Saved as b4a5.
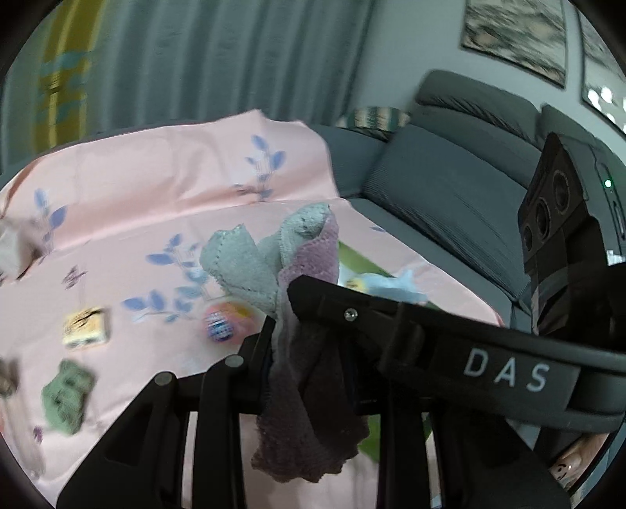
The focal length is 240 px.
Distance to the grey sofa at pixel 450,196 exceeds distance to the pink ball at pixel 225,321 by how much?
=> 18.8 in.
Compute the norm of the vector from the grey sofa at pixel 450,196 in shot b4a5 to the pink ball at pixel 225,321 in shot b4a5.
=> 29.1 in
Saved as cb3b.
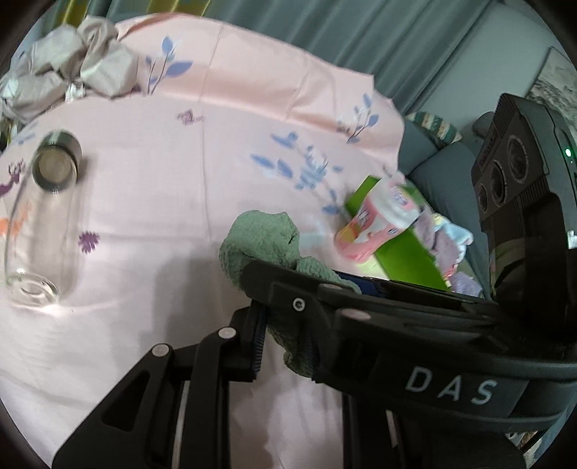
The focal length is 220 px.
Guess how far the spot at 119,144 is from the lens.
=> I'd say 8.6 in.
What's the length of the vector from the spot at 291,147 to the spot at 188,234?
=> Looks like 11.8 in.
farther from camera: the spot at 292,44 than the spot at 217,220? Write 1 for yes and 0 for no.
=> 1
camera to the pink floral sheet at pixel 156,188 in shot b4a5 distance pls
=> Approximately 17.6 in.
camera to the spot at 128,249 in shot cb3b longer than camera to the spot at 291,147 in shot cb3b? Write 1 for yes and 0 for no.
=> 0
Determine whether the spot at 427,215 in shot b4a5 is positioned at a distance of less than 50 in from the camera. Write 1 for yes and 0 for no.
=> 1
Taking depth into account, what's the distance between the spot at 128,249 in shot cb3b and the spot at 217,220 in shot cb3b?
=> ~3.9 in
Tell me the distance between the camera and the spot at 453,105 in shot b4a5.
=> Maybe 28.1 in.
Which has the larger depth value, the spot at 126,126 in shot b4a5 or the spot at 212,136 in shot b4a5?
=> The spot at 126,126 in shot b4a5.
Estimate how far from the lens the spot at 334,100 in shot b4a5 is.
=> Its depth is about 46.4 in.
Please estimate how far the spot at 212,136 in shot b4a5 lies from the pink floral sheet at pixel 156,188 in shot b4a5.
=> Approximately 7.6 in.
